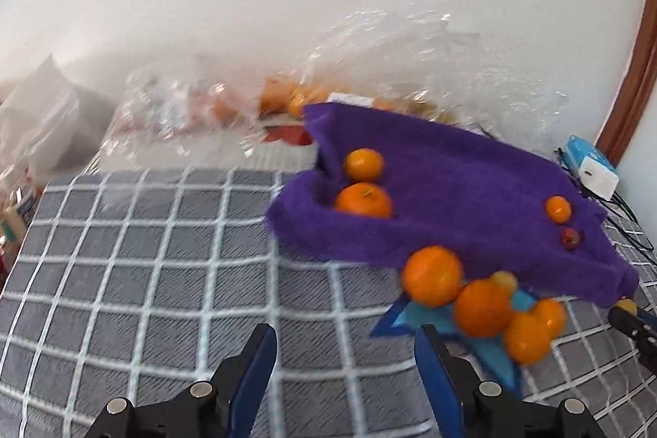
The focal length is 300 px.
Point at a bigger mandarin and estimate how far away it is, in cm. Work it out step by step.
Location: (363, 198)
Edges: (338, 195), (391, 203)
Span in the image = √((391 − 338)² + (203 − 195)²) = 54 px
Physical span ≈ 3.8 cm
Distance from the camera = focal length × physical span ÷ span in the image = 300 × 3.8 ÷ 54 = 21.1 cm
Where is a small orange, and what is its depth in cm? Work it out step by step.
Location: (431, 279)
Edges: (421, 303), (446, 249)
Span in the image = √((446 − 421)² + (303 − 249)²) = 60 px
Physical span ≈ 3.9 cm
Distance from the camera = focal length × physical span ÷ span in the image = 300 × 3.9 ÷ 60 = 19.5 cm
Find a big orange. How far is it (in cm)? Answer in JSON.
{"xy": [527, 338], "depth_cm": 16.6}
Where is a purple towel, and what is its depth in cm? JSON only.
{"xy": [470, 194], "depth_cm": 29.3}
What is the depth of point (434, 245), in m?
0.20
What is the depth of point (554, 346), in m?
0.19
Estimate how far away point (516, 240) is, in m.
0.26
